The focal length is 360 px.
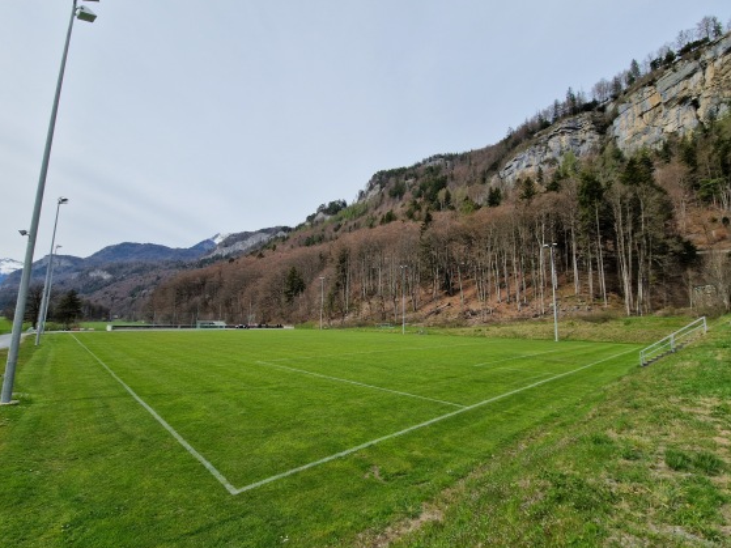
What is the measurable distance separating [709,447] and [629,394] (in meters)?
5.97

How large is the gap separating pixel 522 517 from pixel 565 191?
68.1 m

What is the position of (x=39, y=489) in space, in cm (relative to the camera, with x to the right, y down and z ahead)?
(-554, 367, 613)

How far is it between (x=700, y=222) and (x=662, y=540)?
7594 centimetres

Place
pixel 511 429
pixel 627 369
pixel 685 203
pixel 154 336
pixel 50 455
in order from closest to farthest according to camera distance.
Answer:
pixel 50 455 → pixel 511 429 → pixel 627 369 → pixel 154 336 → pixel 685 203

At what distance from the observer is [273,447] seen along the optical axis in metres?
8.34

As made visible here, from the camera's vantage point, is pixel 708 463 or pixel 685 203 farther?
pixel 685 203

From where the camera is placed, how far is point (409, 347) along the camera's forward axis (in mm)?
33302

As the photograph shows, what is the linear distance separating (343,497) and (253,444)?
3.24 m

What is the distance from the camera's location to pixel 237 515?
5.58 metres

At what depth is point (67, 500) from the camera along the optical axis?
5.86 metres

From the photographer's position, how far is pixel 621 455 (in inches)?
257

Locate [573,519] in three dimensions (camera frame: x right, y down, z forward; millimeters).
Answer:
(2560, 3031, 4532)

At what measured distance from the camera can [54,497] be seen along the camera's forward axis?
19.4ft

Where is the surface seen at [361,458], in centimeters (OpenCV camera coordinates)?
(-9, 400, 791)

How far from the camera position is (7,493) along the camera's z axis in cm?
593

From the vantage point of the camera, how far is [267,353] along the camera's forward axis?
89.5 ft

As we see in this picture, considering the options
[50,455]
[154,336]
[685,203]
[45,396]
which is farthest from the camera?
[685,203]

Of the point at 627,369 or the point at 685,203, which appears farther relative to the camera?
the point at 685,203

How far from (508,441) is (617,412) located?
10.8ft

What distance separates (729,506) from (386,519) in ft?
14.5

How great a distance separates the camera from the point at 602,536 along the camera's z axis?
416cm
